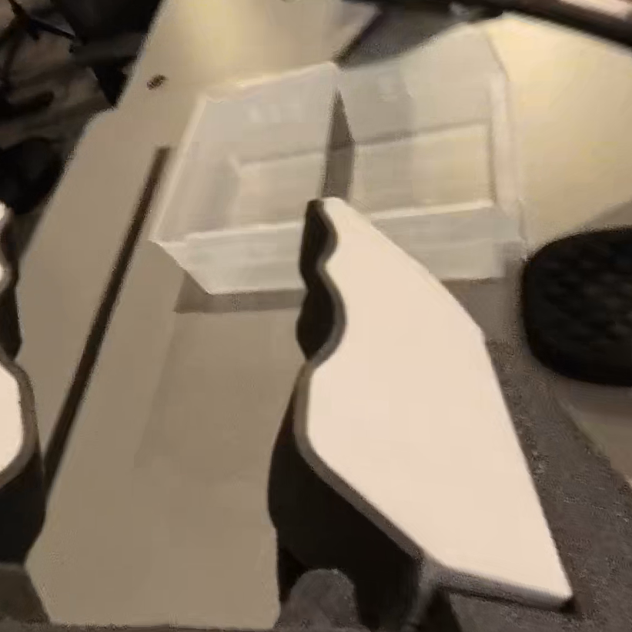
### Find the distance between the surface at (211,507) and the surface at (287,576).
~3.1 inches

### So how far away from us is the surface at (211,507) in this picture?
~19.5 inches

### the depth at the surface at (336,392)?
~3.4 inches

### What is the distance between the camera and the surface at (289,467)?
~3.1 inches

### What depth would a depth sensor at the camera report for the surface at (31,340)?
~26.0 inches

### Depth order question: does the surface at (382,400) come after the surface at (536,271) going away from the camera? Write 1 for yes and 0 for no.
0

### Does the surface at (287,576) sit beyond the 30 inches mark from the camera? Write 1 for yes and 0 for no.
0

